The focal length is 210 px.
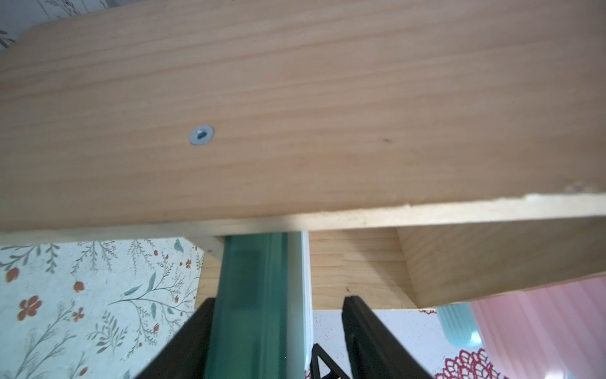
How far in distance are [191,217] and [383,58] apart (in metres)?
0.09

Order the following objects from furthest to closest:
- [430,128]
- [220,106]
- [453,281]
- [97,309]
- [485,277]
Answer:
[453,281]
[97,309]
[485,277]
[220,106]
[430,128]

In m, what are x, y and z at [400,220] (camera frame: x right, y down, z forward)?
(0.033, 0.009, 0.062)

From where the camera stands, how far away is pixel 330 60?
0.09m

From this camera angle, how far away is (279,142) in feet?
0.25

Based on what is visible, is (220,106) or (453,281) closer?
(220,106)

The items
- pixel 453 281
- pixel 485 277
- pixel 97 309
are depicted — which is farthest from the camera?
pixel 453 281

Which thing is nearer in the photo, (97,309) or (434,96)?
(434,96)

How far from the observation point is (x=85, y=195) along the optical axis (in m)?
0.08

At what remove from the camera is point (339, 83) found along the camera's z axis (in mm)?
85

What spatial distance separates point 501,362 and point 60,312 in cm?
44.2

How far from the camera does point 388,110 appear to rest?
0.07m

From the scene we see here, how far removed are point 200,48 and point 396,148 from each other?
0.11 m

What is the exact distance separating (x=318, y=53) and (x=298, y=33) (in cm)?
2.1

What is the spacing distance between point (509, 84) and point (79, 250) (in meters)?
0.34

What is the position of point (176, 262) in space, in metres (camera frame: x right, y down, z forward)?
(-0.194, 0.121, 0.369)

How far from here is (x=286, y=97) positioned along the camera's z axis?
8.6cm

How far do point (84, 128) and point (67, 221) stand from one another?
0.05 m

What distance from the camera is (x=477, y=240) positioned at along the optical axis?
216 millimetres

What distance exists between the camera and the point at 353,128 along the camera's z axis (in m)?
0.07

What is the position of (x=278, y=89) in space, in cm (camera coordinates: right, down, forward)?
(-0.4, -3.9, 9.0)

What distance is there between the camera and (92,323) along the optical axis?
9.05 inches

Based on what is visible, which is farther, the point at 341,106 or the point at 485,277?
the point at 485,277
